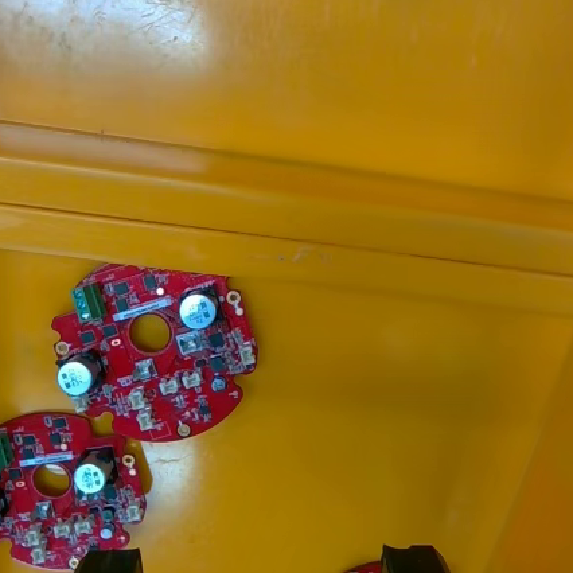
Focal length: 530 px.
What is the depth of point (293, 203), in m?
0.17
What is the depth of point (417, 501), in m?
0.30
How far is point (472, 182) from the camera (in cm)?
23.4
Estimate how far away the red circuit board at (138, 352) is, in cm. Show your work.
Physical size ≈ 9.5 cm
Edge pixels: (56, 344), (255, 365)
Size in the image = √((255 - 56)² + (365 - 344)²) = 200 px
Distance = focal length · physical size / size in the image = 530 · 9.5 / 200 = 25.2 cm
